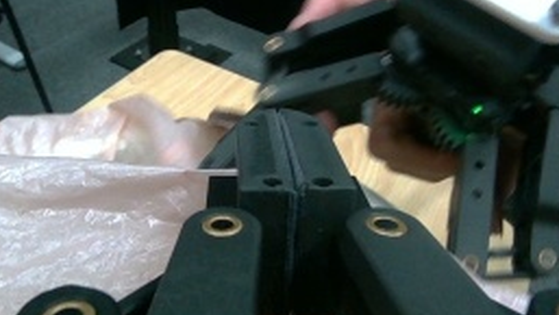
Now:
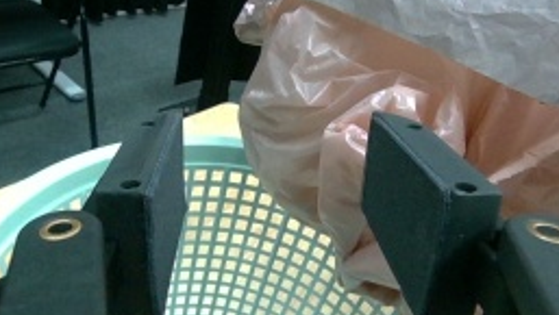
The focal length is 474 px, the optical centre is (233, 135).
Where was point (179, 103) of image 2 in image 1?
[129, 46]
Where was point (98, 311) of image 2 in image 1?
on the gripper
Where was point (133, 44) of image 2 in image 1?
out of view
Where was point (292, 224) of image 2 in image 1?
hidden
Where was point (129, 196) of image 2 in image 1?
on the gripper
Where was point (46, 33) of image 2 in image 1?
out of view
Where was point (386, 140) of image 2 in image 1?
on the gripper
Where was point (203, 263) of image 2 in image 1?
hidden
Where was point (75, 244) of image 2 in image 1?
on the gripper
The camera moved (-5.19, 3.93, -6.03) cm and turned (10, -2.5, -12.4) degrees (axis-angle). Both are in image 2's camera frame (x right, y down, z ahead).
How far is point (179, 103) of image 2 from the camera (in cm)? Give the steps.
Same point in image 1: (129, 46)
Lens distortion: small
Without the rotation = (129, 46) rotated by (-10, 2.5, 12.4) degrees = (164, 112)
Parallax in x = 164 − 179 = -15 px
Pixels from centre = 164 − 233 = -69 px
Depth = (focal length × move right − pixels from centre × move ahead) ÷ parallax = (474 × (-5.19) − (-69) × (-6.03)) ÷ (-15) = (-2460.06 − 416.07) ÷ (-15) = -2876.13 ÷ (-15) = 191.7 cm
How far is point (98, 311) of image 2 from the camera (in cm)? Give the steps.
Same point in image 1: it moves with the camera, so can't triangulate
Depth by eye ≈ 5.7 cm
